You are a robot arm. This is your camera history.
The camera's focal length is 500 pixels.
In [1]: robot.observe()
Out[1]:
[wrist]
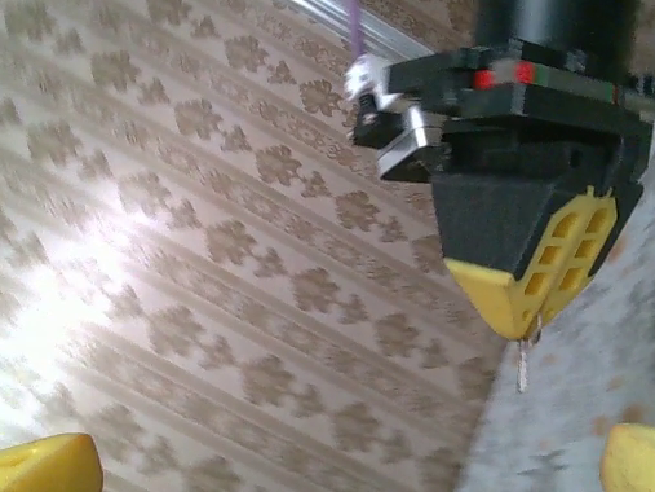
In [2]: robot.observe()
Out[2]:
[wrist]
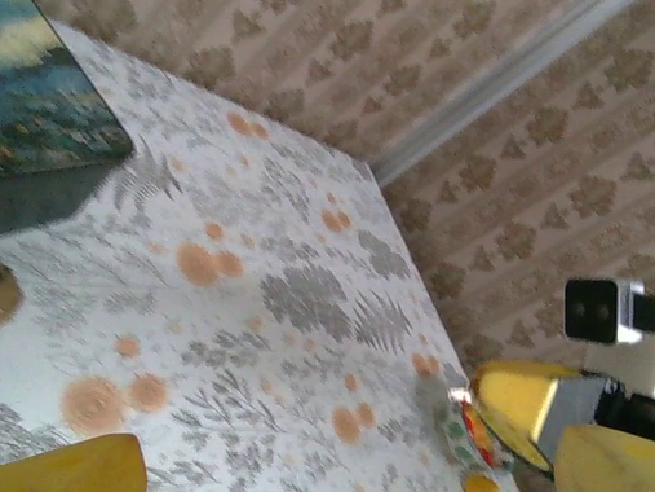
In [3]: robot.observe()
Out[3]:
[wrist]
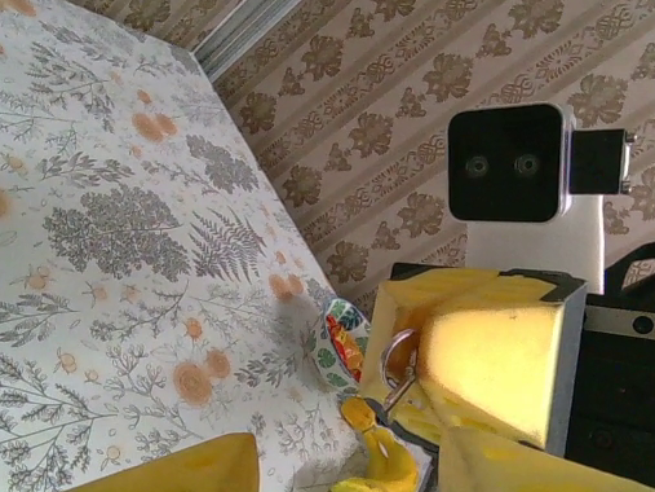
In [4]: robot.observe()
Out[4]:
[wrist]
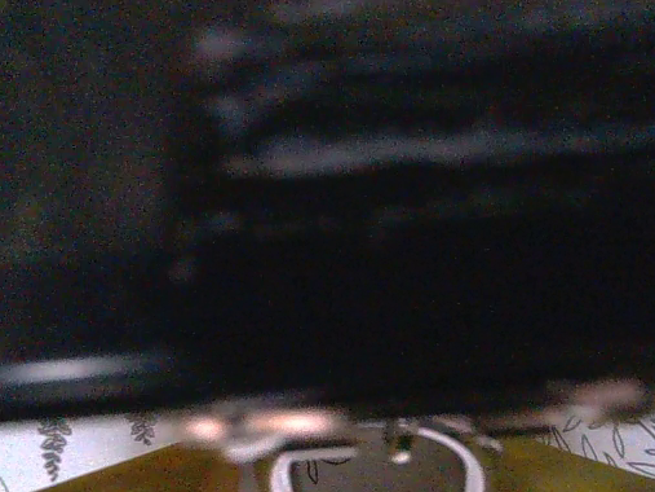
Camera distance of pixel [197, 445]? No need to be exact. ~8 centimeters.
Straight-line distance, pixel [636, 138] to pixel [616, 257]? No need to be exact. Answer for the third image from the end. ~18 centimeters.
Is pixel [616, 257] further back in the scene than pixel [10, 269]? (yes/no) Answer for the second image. Yes.
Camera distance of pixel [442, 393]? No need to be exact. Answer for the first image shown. ~71 centimeters.
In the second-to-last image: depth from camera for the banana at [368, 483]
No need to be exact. ~44 centimeters.
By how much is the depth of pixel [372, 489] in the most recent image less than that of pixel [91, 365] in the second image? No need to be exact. 25 centimeters.
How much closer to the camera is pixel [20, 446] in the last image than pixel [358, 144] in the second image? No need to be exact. 83 centimeters.
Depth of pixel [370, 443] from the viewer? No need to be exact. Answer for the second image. ~52 centimeters.
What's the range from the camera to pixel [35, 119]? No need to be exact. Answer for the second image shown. ~31 centimeters.
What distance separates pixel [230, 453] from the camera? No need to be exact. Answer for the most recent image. ~9 centimeters.
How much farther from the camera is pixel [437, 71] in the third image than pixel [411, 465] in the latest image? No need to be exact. 62 centimeters.
